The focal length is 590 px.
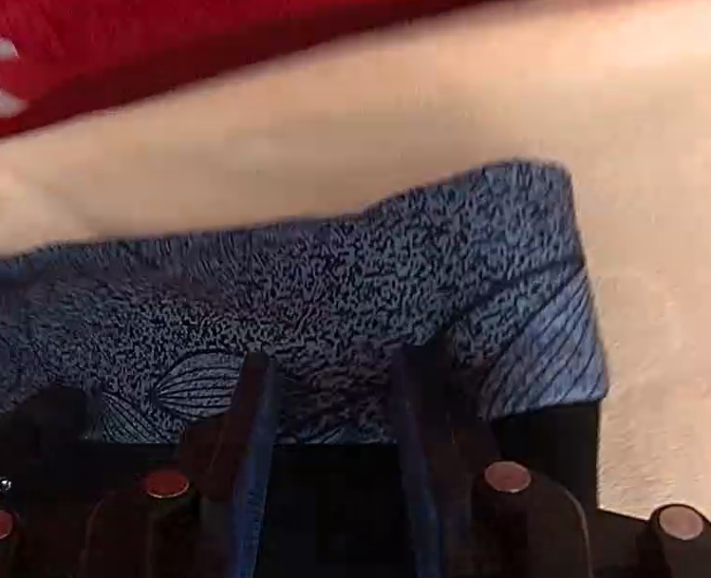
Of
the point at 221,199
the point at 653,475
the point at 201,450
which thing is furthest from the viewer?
the point at 221,199

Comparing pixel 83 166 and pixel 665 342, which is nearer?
pixel 665 342

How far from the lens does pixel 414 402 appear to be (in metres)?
0.106

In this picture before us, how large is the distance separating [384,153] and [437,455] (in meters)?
0.096

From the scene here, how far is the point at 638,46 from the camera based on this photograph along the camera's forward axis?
133mm

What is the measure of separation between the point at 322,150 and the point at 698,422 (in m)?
0.130

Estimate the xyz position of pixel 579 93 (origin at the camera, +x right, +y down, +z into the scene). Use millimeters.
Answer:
(61, -51, 142)

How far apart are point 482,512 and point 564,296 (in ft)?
0.198

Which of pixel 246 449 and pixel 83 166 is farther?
pixel 83 166

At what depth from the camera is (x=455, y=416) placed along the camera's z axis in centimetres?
10.2

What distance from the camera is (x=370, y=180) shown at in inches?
6.49

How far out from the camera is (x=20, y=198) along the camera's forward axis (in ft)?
0.767

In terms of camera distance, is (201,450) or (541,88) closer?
(201,450)

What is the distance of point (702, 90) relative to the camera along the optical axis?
131 mm

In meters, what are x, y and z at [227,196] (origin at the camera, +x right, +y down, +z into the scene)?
(-0.041, -0.029, 0.183)

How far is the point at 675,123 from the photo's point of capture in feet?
0.440

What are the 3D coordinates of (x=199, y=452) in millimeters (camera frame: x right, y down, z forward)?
(-26, 28, 93)

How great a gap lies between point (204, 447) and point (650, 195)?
0.397 feet

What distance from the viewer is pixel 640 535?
0.248 feet

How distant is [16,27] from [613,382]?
0.186 meters

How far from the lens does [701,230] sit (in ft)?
0.432

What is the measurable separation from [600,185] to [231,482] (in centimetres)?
11.4

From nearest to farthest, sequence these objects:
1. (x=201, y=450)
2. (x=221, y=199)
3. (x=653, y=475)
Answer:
(x=201, y=450)
(x=653, y=475)
(x=221, y=199)
